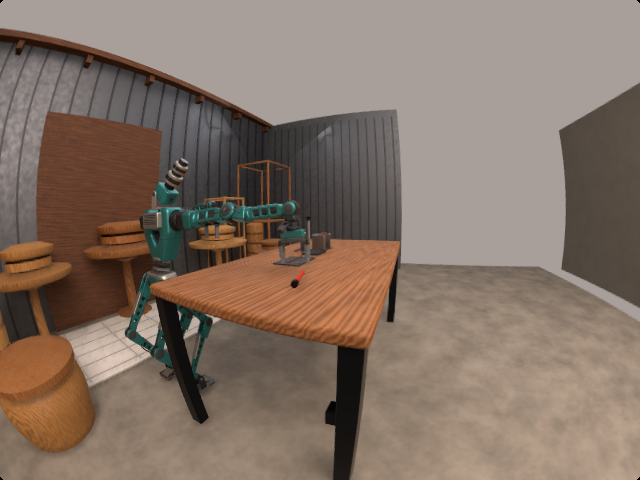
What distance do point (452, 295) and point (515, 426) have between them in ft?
7.320

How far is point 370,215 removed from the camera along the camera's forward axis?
14.607 ft

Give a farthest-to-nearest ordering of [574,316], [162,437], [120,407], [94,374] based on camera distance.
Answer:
[574,316] → [94,374] → [120,407] → [162,437]

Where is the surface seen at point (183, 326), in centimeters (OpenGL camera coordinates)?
(-93.0, -58.9, -137.9)

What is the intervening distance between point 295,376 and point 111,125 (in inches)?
128.26

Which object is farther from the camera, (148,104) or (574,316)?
(148,104)

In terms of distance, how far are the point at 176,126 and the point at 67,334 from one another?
3.089m

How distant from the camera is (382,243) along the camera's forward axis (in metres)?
2.023

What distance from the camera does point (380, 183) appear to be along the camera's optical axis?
431.2 cm

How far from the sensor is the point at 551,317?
165.3 centimetres

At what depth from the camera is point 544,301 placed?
6.780 feet

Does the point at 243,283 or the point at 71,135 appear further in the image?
the point at 71,135

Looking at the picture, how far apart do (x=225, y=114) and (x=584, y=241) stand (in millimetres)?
7179

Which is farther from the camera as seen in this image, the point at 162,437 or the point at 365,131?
the point at 365,131

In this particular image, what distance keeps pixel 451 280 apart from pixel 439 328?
5.830ft

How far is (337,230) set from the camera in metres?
4.720

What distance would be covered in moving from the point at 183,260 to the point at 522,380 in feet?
13.544

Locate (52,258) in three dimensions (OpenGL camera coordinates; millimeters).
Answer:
(-2709, -187, -1321)

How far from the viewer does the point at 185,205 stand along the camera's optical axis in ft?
10.564

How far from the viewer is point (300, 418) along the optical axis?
1037mm

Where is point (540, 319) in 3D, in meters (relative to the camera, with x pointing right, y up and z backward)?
(2.354, -0.849, -1.688)

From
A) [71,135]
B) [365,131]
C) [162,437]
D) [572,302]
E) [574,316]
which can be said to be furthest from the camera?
[365,131]

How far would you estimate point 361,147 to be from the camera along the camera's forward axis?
14.278ft
